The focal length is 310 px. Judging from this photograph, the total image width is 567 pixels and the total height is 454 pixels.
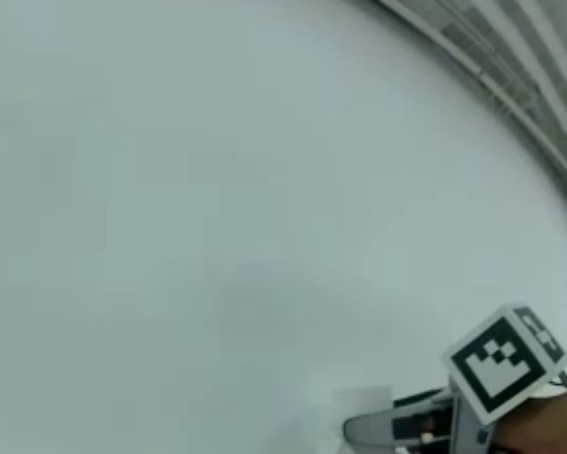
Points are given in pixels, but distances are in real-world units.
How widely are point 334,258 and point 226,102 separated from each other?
27.0 centimetres

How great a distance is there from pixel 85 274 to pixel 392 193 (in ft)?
1.695

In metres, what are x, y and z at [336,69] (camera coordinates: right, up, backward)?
(0.124, 0.365, -0.729)

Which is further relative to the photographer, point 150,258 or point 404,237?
point 404,237

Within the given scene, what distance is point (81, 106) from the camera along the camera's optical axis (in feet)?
1.076

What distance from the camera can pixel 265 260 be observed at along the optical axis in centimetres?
35.7

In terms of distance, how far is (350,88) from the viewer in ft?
2.346

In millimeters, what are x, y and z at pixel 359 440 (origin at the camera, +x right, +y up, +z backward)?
(77, -192, -243)

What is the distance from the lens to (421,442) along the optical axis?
20.9 cm

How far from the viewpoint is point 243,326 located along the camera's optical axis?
0.301 meters

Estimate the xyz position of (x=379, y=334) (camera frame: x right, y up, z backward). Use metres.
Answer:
(0.134, -0.141, -0.404)

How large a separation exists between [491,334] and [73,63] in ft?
1.752

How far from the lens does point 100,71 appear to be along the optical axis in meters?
0.369

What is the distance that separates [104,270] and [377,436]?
29.1 centimetres

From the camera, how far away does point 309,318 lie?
0.352 metres

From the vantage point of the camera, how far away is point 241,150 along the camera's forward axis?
0.424 metres

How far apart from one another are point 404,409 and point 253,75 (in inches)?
20.85

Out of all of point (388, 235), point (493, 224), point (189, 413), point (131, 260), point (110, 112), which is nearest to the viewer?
point (189, 413)

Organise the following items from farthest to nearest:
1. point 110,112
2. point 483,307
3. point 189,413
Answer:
1. point 483,307
2. point 110,112
3. point 189,413

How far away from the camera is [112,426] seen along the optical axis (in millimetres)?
192

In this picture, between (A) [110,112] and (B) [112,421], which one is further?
(A) [110,112]

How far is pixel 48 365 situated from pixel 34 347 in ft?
0.065

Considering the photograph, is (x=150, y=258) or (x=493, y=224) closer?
(x=150, y=258)
